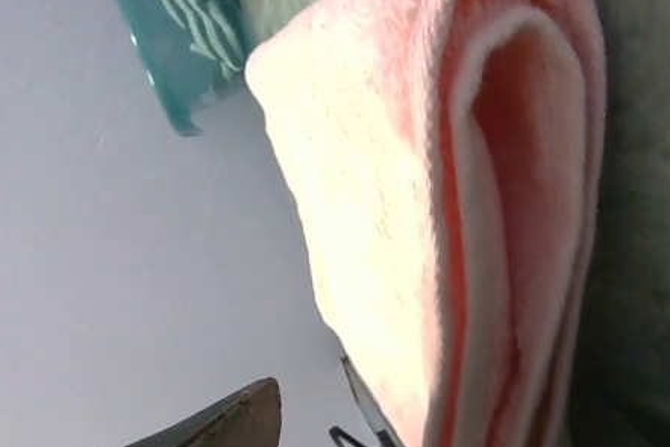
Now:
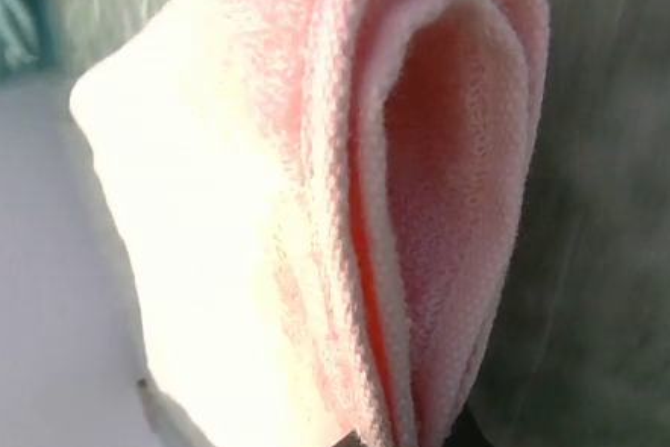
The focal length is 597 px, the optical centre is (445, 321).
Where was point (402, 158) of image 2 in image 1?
moved
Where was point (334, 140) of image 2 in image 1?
moved
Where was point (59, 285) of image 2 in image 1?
[276, 272]
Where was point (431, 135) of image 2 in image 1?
moved
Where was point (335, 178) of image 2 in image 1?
moved
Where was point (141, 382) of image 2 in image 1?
[345, 359]
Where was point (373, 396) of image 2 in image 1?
moved
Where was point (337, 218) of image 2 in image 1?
moved
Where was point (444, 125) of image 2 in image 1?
moved
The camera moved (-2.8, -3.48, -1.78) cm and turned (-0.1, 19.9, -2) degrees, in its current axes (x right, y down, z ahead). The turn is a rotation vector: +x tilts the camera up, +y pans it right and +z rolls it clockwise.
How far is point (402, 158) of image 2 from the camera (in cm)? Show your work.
Match in image 1: it moved, so can't triangulate
Estimated depth: about 9.3 cm
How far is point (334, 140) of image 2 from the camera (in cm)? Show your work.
Match in image 1: it moved, so can't triangulate
Estimated depth: about 8.1 cm
